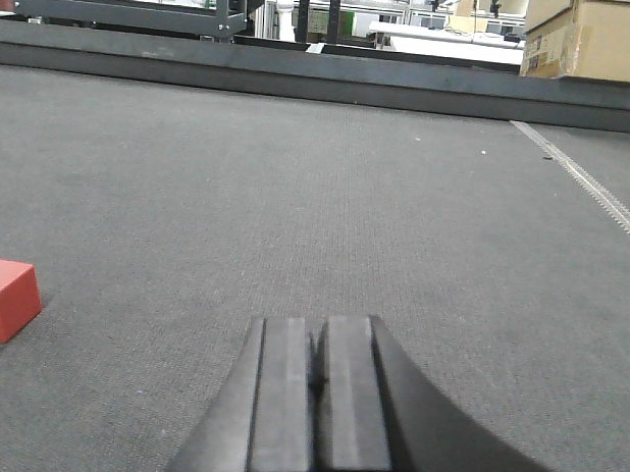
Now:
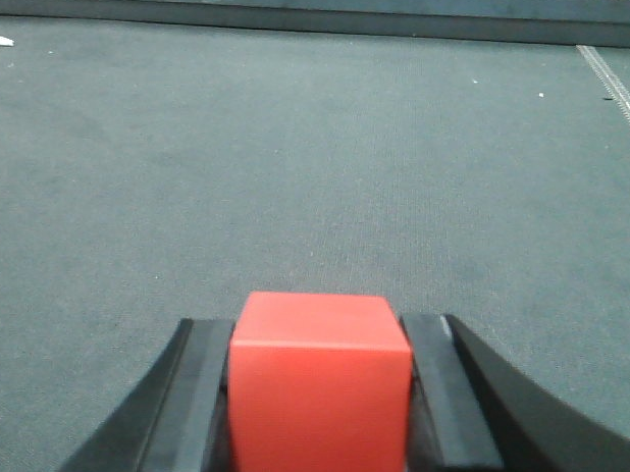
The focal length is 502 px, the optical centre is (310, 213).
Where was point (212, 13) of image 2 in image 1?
[150, 68]
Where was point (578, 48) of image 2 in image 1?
[512, 122]
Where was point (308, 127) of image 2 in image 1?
[245, 162]
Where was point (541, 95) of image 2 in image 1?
[484, 152]
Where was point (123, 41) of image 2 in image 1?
[49, 84]
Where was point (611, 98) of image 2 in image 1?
[551, 158]
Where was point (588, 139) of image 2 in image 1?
[536, 188]
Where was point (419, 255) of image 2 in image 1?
[371, 278]
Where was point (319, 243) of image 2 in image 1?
[253, 263]
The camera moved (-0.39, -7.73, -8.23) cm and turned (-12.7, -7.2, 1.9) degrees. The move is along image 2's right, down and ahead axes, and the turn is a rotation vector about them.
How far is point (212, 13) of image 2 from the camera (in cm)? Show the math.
Same point in image 1: (150, 68)
Lens distortion: small
With the camera's turn undone = (150, 68) rotated by (12.7, 7.2, -1.9) degrees = (199, -51)
Shift in y = -51 - 13 = -64 px
Pixels from centre = -51 - 213 = -264 px
Depth = (focal length * move down - pixels from centre * move ahead) / shift = (502 * (-7.73) - (-264) * (-8.23)) / (-64) = (-3880.46 - 2172.72) / (-64) = -6053.18 / (-64) = 94.6 cm
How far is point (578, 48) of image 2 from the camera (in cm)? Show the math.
Same point in image 1: (512, 122)
Lens distortion: small
With the camera's turn undone = (512, 122) rotated by (12.7, 7.2, -1.9) degrees = (603, -19)
Shift in y = -19 - 48 = -67 px
Pixels from centre = -19 - 213 = -232 px
Depth = (focal length * move down - pixels from centre * move ahead) / shift = (502 * (-7.73) - (-232) * (-8.23)) / (-67) = (-3880.46 - 1909.36) / (-67) = -5789.82 / (-67) = 86.4 cm
